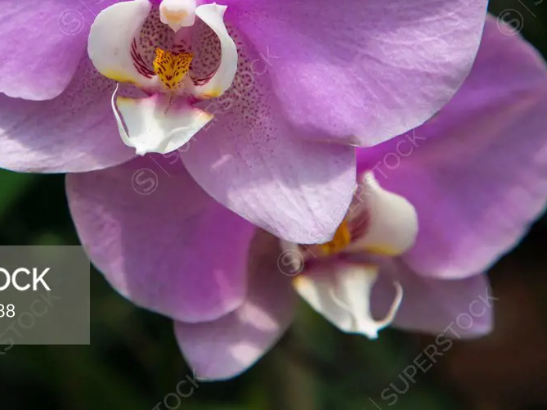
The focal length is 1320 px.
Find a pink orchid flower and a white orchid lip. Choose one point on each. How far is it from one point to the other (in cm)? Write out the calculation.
Pink orchid flower: at (372, 248), depth ≈ 24.4 cm
White orchid lip: at (165, 68), depth ≈ 22.7 cm
Offset in the image plane ≈ 5.1 cm
Depth offset = 24.4 - 22.7 = 1.7 cm
Total distance = √(offset in the image plane² + depth offset²) = √(5.1² + 1.7²) = 5.4 cm
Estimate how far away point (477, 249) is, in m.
0.253
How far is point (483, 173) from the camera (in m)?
0.251
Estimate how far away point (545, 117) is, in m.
0.248
